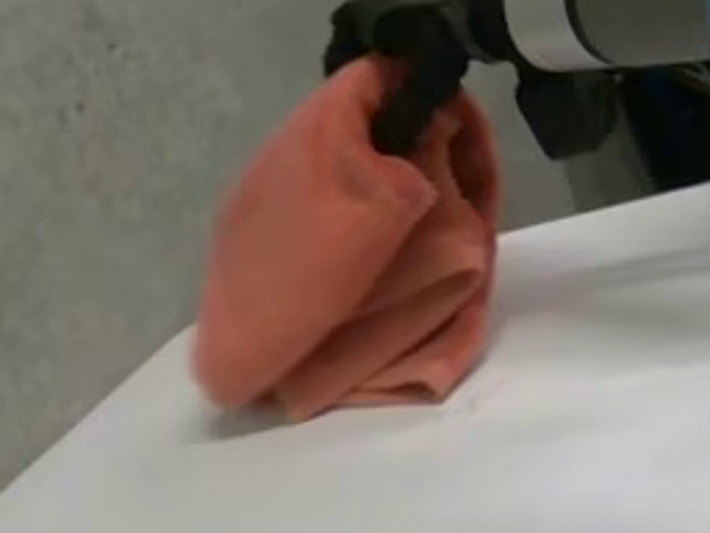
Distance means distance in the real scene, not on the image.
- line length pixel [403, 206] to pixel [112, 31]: 50 cm
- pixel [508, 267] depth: 73 cm
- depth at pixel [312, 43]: 121 cm
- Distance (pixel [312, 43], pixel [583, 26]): 77 cm
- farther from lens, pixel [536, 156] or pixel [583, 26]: Pixel [536, 156]
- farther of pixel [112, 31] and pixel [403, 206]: Pixel [112, 31]
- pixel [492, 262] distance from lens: 64 cm
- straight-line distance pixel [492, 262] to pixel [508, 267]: 9 cm
